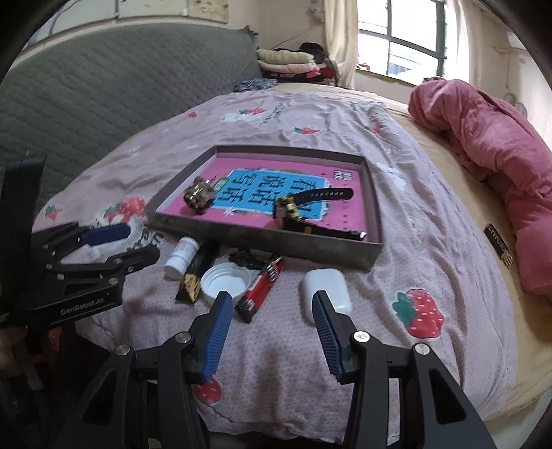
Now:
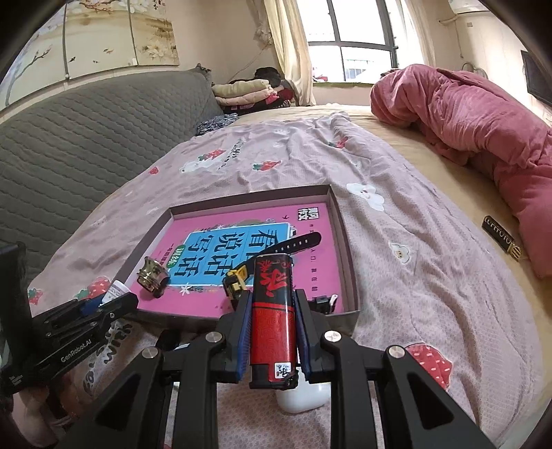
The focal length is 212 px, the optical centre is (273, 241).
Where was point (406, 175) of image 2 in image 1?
[428, 171]
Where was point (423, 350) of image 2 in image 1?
[424, 296]
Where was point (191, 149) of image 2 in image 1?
[231, 102]
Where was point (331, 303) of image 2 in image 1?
[361, 236]
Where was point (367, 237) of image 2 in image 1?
[389, 205]
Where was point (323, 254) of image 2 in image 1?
[353, 206]
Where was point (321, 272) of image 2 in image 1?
[351, 218]
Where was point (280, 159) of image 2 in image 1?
[319, 128]
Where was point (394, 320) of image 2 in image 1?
[404, 266]
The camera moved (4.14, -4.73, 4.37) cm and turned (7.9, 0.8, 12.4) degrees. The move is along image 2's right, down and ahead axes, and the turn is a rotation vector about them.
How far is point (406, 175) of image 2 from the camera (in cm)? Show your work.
Same point in image 1: (428, 171)
Lens distortion: too large to triangulate
Depth ≈ 38.5 cm
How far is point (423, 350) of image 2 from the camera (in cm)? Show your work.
Same point in image 1: (424, 296)
Lens distortion: too large to triangulate
Depth ≈ 13.4 cm
